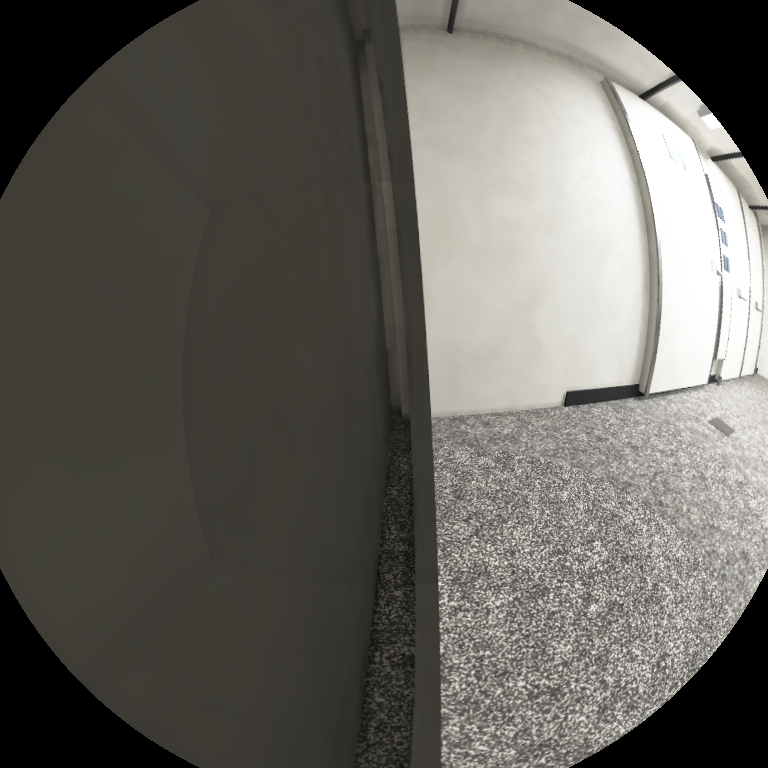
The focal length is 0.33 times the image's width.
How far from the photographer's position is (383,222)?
1298mm

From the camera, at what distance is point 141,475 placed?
0.074 m

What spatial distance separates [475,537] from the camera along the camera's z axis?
73.2 cm

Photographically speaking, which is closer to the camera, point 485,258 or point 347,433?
point 347,433

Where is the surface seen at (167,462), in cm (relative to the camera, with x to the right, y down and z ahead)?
(-10.8, 3.9, 9.2)

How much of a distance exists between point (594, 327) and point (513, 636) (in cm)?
173.7

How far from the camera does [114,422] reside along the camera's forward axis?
0.063 m

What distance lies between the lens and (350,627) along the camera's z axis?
320mm

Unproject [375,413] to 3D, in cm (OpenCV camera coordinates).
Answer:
(-2.9, 10.2, 88.5)

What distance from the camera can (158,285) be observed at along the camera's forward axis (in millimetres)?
87

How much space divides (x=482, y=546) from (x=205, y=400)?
88.7 centimetres

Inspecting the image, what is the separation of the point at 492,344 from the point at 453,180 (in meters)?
0.978

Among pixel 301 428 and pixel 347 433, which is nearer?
pixel 301 428

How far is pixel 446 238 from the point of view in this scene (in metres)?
1.198

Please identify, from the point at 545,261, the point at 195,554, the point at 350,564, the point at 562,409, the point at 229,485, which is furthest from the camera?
the point at 562,409

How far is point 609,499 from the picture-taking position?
69.5 centimetres

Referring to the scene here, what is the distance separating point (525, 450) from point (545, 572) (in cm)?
68.7

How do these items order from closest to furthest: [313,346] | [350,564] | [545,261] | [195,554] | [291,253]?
[195,554]
[291,253]
[313,346]
[350,564]
[545,261]

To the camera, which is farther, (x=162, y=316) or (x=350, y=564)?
(x=350, y=564)

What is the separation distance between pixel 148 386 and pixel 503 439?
4.666ft

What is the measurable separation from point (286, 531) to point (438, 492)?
88.6cm

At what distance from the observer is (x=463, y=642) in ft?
1.294

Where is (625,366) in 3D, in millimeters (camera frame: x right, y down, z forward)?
(1839, -133, 1337)
